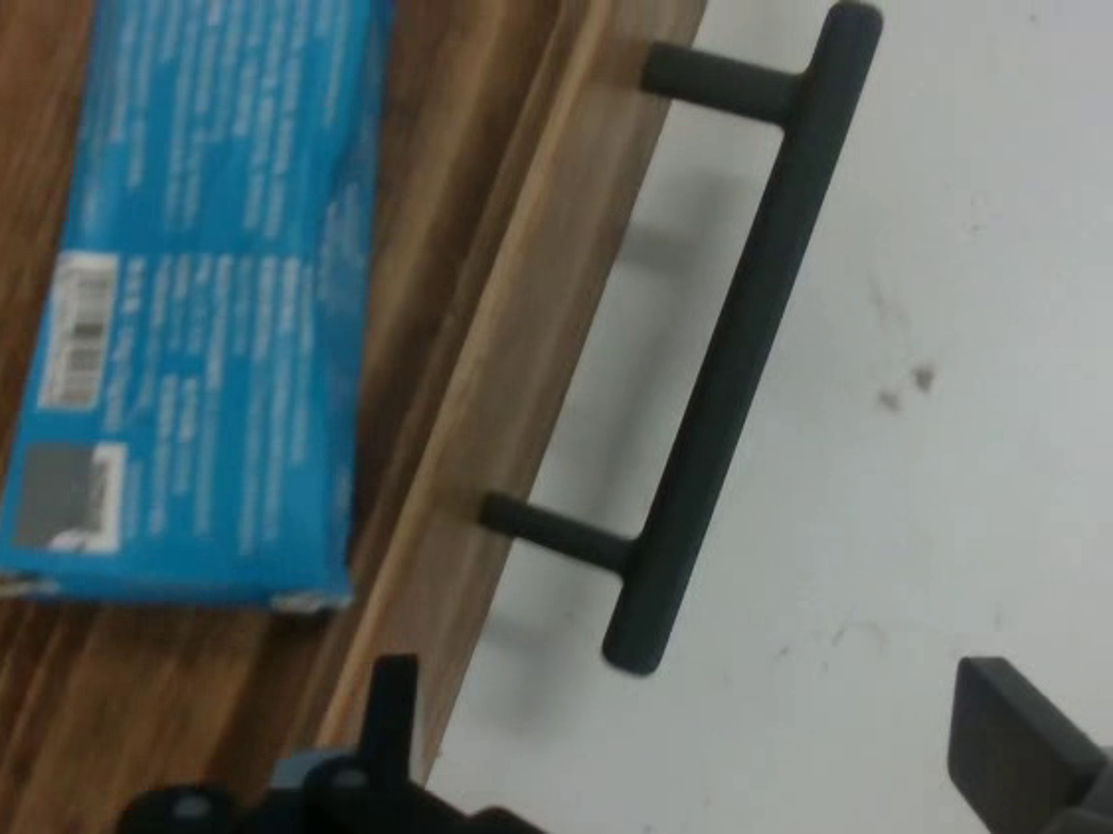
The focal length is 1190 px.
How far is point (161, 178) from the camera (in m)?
0.211
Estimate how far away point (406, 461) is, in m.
0.245
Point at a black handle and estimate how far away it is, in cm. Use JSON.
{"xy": [811, 103], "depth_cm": 30.7}
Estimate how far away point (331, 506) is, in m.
0.209
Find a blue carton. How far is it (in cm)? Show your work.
Location: (184, 453)
Edges: (52, 286), (363, 309)
Size in the image = sqrt((363 - 52)**2 + (309 - 286)**2) = 312 px
Physical size ~ 5.8 cm
Distance from the camera = focal length * physical size / size in the image = 1190 * 5.8 / 312 = 22.1 cm
